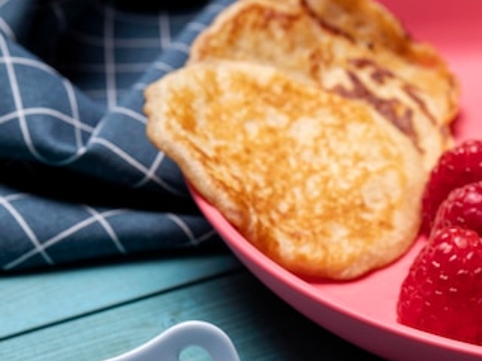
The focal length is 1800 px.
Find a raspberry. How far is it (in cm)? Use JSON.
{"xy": [454, 288], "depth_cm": 35.6}
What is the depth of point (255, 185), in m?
0.390
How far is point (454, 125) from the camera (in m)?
0.448
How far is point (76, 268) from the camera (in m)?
0.417
